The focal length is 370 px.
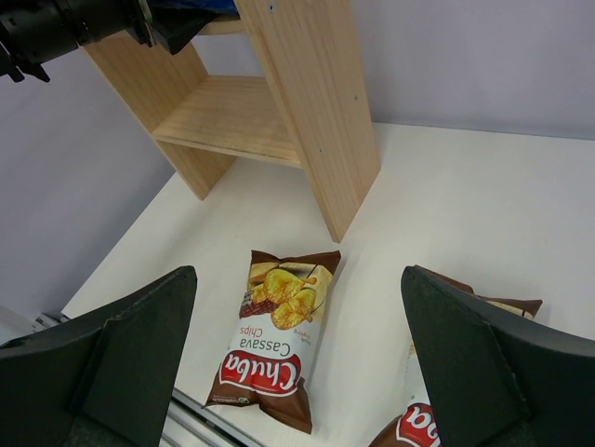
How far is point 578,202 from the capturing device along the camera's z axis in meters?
0.605

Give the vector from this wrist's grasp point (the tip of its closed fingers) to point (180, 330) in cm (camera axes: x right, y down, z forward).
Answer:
(-4.2, 1.8, -1.8)

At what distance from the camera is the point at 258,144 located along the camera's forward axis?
0.602 m

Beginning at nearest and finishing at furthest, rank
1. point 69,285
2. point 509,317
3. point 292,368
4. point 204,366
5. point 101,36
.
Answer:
point 509,317 < point 101,36 < point 292,368 < point 204,366 < point 69,285

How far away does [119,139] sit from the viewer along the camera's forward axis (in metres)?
0.886

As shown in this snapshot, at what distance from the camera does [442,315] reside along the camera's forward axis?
108 mm

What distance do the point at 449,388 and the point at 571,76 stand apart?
0.725 metres

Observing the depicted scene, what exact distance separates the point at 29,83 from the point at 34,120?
70 millimetres

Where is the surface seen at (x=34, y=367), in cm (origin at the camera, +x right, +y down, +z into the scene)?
(-4.5, 2.4, 6.1)

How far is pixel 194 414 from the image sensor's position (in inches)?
23.26

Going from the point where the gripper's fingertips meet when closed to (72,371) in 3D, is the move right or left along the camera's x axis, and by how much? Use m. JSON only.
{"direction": "left", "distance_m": 0.043}

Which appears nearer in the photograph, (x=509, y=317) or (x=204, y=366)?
(x=509, y=317)

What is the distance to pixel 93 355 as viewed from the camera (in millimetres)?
77

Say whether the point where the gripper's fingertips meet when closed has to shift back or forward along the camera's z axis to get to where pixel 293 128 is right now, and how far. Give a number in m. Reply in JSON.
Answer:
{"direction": "forward", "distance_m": 0.339}

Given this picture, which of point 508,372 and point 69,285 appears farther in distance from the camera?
point 69,285

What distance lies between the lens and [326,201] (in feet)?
2.025

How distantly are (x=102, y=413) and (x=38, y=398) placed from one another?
0.023 meters

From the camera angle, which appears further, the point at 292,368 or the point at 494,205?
the point at 494,205

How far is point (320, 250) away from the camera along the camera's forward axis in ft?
2.315

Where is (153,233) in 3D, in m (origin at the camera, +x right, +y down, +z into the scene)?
(-0.357, 0.014, 0.881)

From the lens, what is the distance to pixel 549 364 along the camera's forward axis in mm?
62

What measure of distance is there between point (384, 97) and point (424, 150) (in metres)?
0.158

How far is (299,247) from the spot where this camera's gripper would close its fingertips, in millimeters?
575

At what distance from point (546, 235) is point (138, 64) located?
30.62 inches

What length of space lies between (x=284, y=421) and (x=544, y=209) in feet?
1.780

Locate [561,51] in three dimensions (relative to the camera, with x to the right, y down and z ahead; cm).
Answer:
(42.7, -28.8, 59.1)

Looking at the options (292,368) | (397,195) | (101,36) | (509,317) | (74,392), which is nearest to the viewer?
(74,392)
